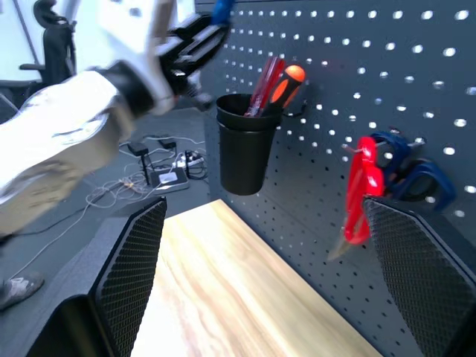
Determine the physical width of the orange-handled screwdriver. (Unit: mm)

22 mm

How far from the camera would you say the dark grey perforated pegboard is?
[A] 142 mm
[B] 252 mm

[B] 252 mm

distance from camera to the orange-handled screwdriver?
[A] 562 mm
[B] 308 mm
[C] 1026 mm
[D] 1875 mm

[B] 308 mm

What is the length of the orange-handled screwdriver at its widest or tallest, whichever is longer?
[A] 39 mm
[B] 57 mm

[B] 57 mm

